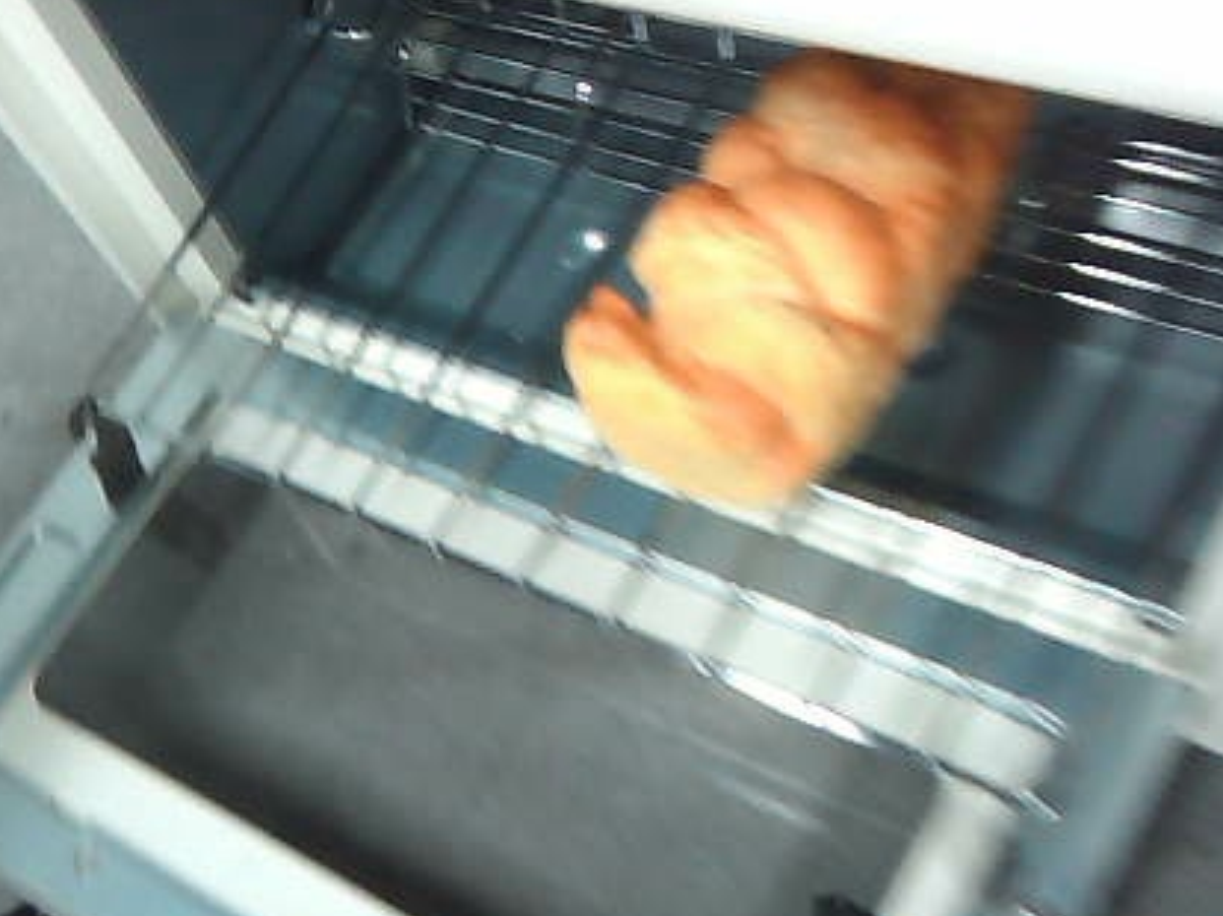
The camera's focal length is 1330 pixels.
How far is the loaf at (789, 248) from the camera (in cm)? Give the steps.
Real size ~ 5.5 cm
Opposite edges: (696, 177), (921, 350)
Apparent size = sqrt((921 - 696)**2 + (350 - 177)**2) = 284 px
Distance from the camera = focal length * real size / apparent size = 1330 * 5.5 / 284 = 25.8 cm
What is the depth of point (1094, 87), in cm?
15.4
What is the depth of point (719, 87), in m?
0.378
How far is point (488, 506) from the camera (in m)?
0.353
